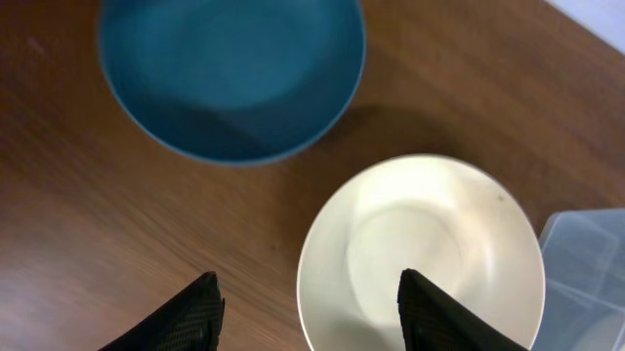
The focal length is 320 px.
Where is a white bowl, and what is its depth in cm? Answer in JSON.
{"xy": [422, 214], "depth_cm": 30.0}
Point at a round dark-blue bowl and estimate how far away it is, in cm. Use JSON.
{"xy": [232, 72], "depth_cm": 29.1}
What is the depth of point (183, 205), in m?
0.277
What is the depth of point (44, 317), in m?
0.258
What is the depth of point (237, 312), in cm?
27.5
